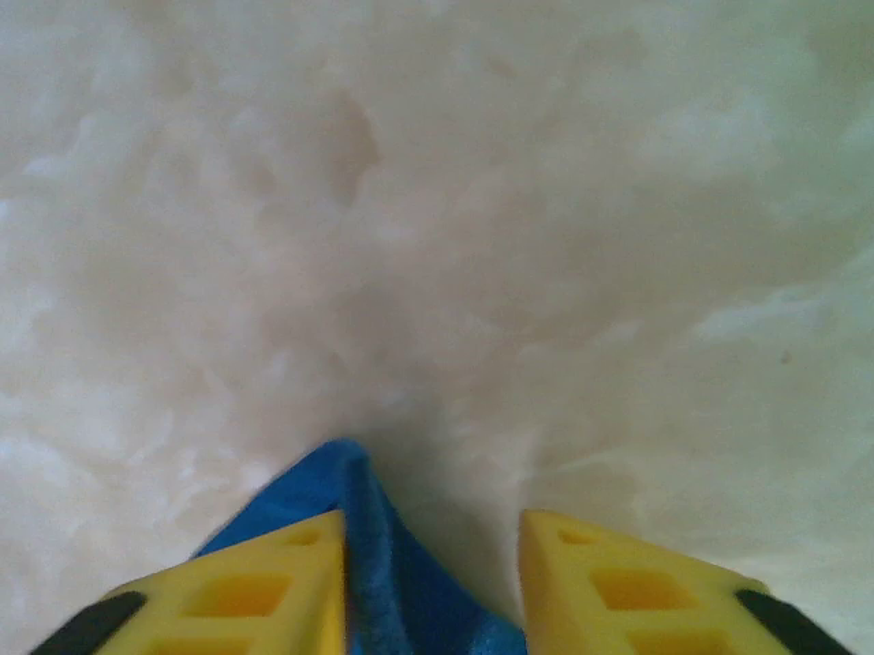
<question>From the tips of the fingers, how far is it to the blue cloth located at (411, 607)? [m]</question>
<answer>around 0.013 m</answer>
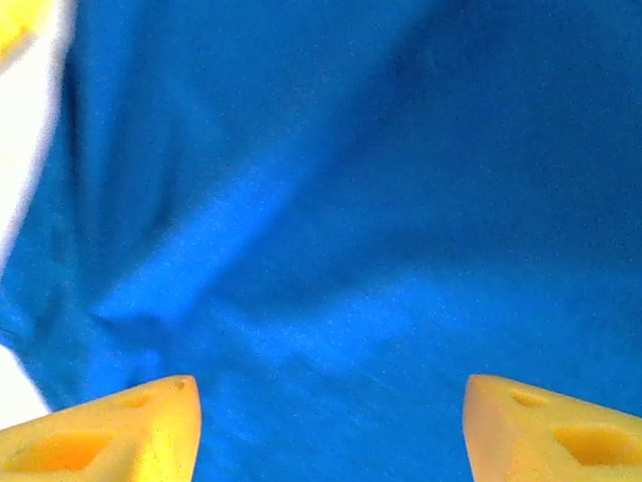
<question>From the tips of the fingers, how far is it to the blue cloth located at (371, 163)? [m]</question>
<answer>around 0.095 m</answer>
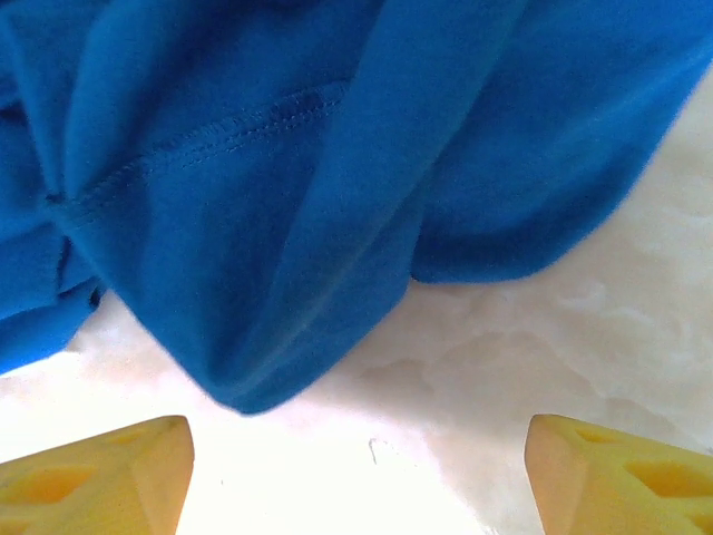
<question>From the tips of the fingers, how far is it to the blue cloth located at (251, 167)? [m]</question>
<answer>around 0.064 m</answer>
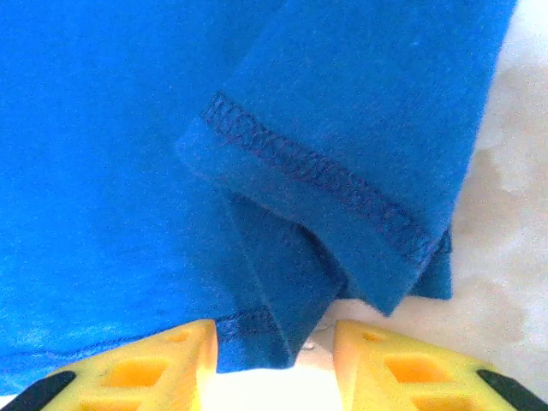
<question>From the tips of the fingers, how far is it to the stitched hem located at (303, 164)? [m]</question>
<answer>around 0.049 m</answer>
